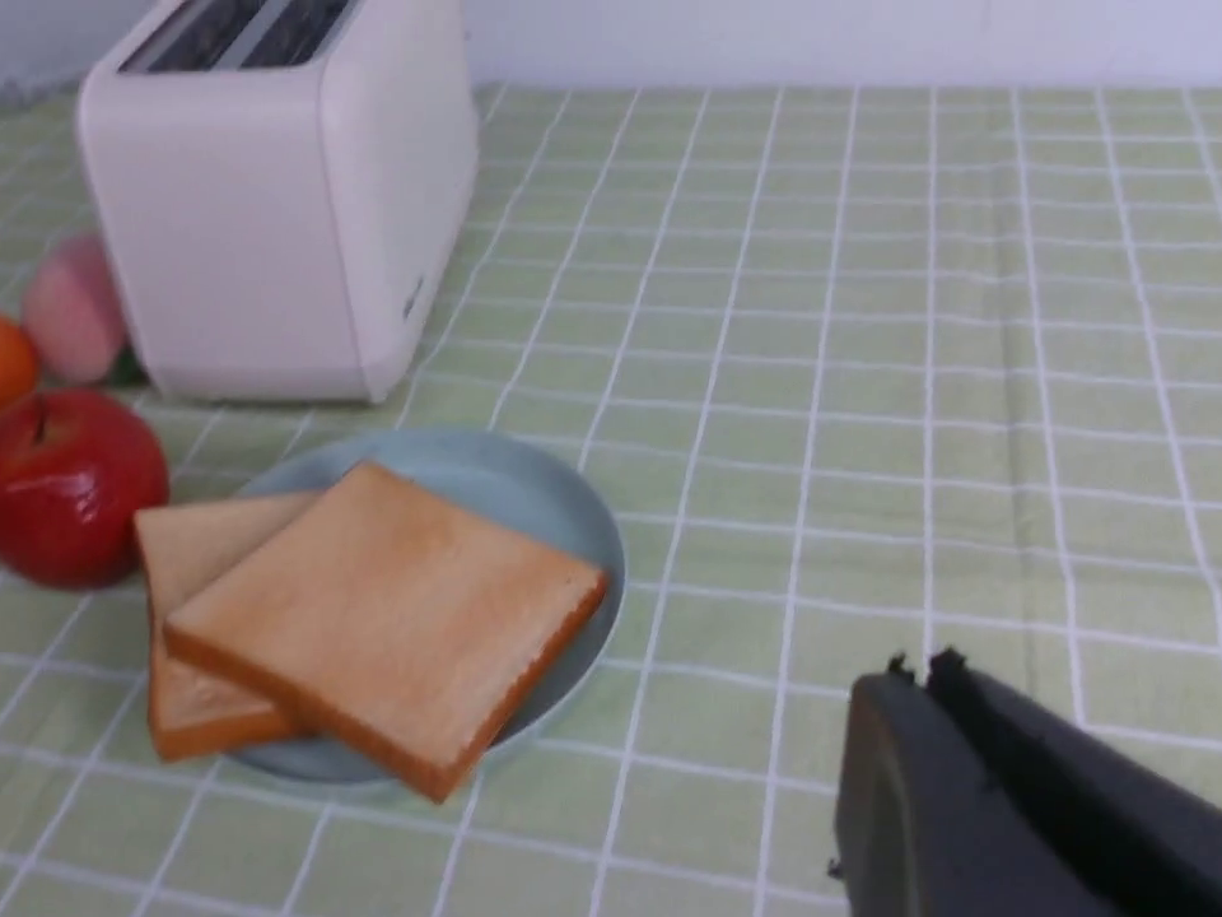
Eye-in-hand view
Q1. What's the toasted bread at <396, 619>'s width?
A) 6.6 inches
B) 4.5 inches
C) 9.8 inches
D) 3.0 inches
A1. B

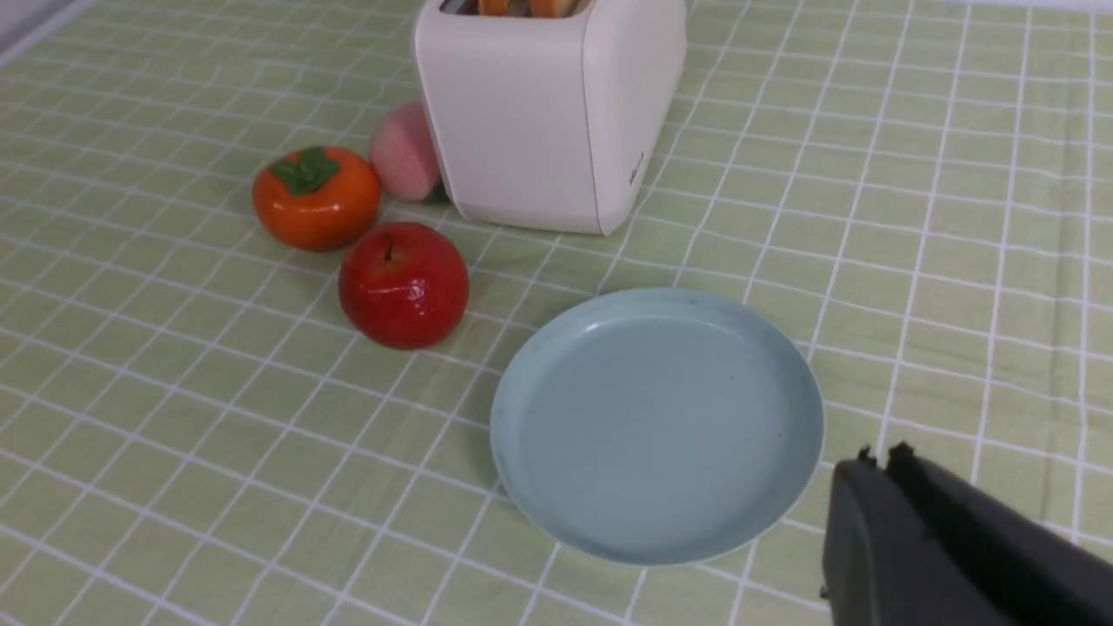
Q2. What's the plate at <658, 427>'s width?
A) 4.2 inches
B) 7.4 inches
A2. B

